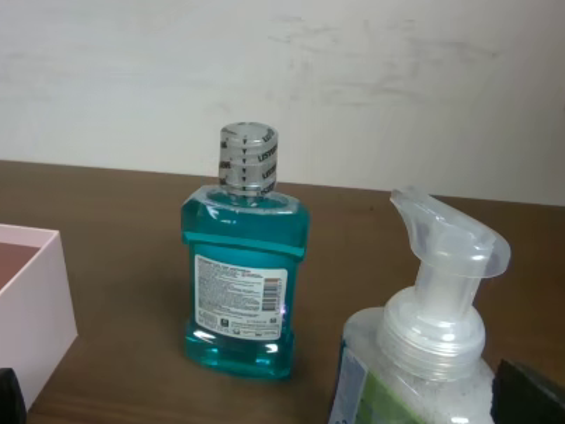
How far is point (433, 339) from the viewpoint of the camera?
187 millimetres

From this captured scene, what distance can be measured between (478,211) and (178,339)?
1.416 ft

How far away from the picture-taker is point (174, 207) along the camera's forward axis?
54.3cm

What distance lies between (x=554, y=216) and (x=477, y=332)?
1.641 ft

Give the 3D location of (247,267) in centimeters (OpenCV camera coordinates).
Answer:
(-2.1, 3.3, 26.9)

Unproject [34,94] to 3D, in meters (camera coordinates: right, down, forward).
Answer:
(-0.331, -0.156, 0.581)

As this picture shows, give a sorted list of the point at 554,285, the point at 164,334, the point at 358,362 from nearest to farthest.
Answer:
the point at 358,362 < the point at 164,334 < the point at 554,285

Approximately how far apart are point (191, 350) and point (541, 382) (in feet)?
0.887

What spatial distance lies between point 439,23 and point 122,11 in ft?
1.213

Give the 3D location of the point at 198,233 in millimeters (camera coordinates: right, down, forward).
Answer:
(-50, 13, 265)

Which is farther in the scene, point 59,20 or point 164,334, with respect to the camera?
point 59,20

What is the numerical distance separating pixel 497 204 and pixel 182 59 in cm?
45.2

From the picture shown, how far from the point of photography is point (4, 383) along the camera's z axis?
82mm

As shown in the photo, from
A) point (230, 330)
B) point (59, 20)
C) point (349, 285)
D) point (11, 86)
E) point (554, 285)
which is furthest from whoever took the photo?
point (11, 86)

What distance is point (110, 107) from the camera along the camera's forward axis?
0.589m

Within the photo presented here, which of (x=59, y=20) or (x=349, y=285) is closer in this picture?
(x=349, y=285)

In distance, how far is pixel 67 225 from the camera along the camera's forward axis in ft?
1.584

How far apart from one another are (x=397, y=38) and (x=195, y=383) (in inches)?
17.48

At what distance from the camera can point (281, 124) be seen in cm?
59.8

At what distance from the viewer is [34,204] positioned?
519 mm

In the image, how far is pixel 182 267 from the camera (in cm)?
43.2

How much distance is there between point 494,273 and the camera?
0.176 m

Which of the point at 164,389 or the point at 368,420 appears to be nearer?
the point at 368,420
